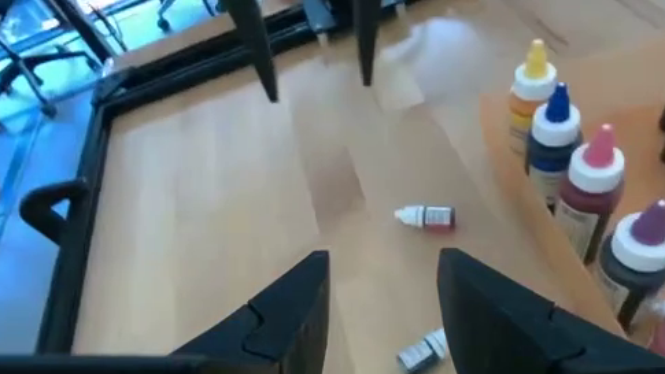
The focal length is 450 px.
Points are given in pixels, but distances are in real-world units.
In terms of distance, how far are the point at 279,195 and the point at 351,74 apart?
0.183m

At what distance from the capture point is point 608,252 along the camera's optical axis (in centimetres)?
23.4

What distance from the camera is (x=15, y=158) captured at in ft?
7.664

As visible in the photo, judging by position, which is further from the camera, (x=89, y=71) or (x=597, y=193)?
(x=89, y=71)

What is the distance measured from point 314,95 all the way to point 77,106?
2.437 meters

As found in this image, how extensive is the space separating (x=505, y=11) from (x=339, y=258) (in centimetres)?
36.6

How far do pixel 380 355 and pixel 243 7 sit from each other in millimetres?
240

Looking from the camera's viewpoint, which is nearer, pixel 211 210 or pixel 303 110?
pixel 211 210

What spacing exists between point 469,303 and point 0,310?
2077 millimetres

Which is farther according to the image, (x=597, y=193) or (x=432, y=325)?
(x=432, y=325)

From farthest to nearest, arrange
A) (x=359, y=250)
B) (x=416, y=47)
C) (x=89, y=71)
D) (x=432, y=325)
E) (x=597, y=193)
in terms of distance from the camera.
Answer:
(x=89, y=71)
(x=416, y=47)
(x=359, y=250)
(x=432, y=325)
(x=597, y=193)

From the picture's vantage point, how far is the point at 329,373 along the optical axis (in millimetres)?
312

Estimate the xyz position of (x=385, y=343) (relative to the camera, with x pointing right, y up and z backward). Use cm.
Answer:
(3.9, -11.2, -31.5)

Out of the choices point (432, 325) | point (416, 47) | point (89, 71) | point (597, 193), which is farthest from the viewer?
point (89, 71)

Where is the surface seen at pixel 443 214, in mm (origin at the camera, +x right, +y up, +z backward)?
(88, -22, -350)

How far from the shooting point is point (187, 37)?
2.168ft

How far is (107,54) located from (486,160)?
6.738ft

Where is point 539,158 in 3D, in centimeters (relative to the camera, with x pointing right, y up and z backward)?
(13.9, 1.9, -29.4)

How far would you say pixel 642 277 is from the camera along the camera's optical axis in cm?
22.2

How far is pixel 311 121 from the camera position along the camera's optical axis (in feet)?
1.626

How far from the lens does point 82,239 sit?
465 mm

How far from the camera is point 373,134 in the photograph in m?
0.456

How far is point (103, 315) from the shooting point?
1.323 feet
